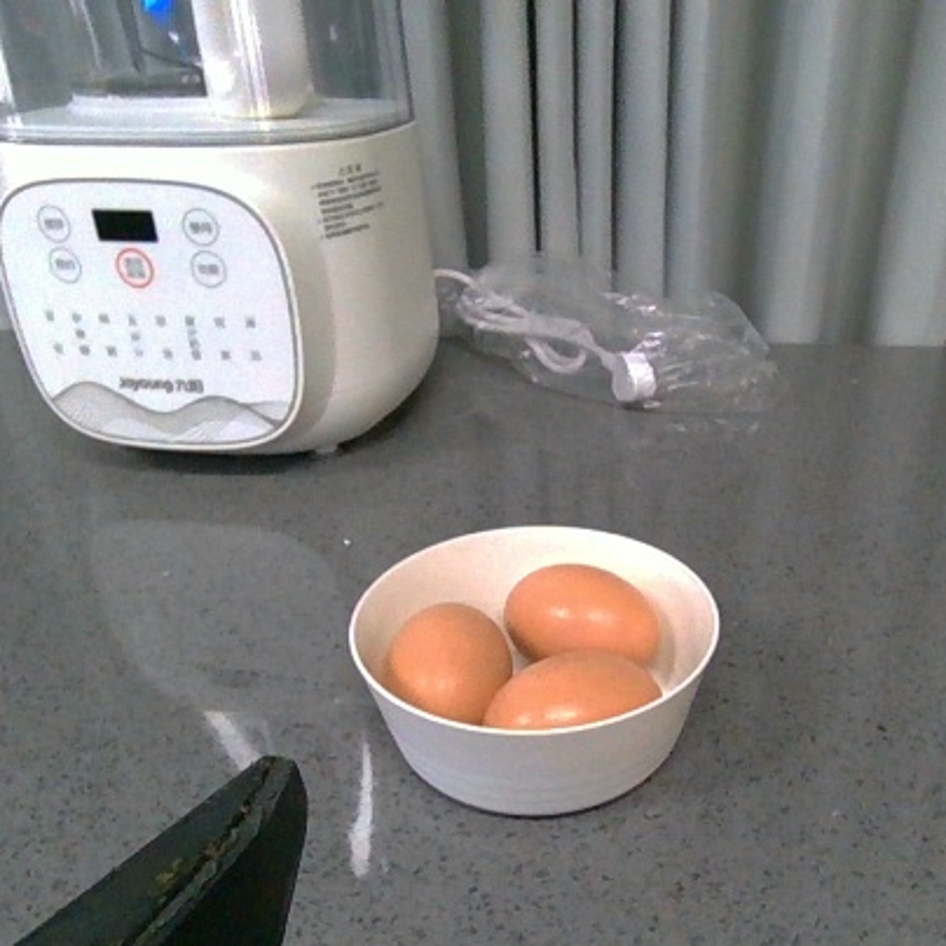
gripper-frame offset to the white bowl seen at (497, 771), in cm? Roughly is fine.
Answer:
left 3 cm, down 11 cm and forward 13 cm
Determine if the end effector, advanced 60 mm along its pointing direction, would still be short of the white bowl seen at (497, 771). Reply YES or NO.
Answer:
YES
